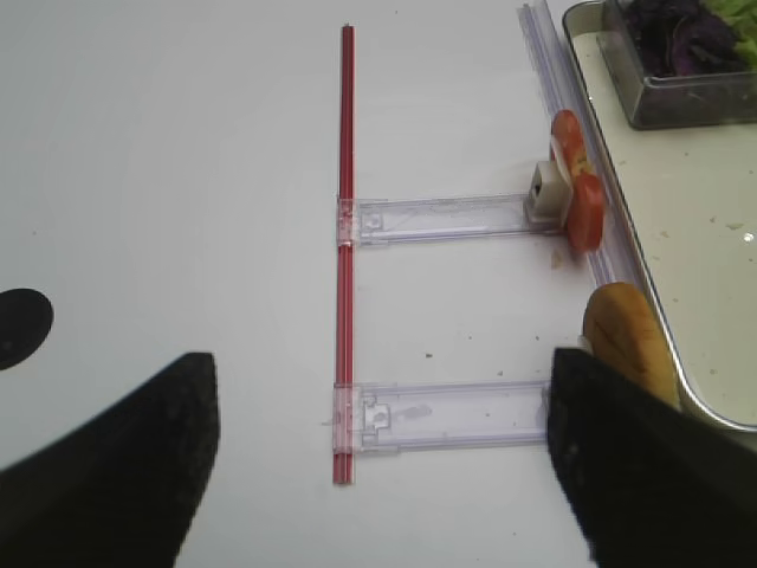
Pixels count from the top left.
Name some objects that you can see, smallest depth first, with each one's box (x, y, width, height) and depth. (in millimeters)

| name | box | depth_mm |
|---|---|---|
| brown bread bun | [583, 283, 96, 125] | 264 |
| red plastic strip | [332, 25, 23, 459] | 317 |
| clear plastic rail | [334, 381, 214, 73] | 330 |
| metal tray | [563, 1, 194, 431] | 346 |
| clear plastic rail | [518, 0, 122, 285] | 377 |
| clear plastic rail | [338, 194, 223, 52] | 407 |
| clear plastic container | [599, 0, 158, 129] | 419 |
| purple lettuce | [625, 0, 123, 77] | 460 |

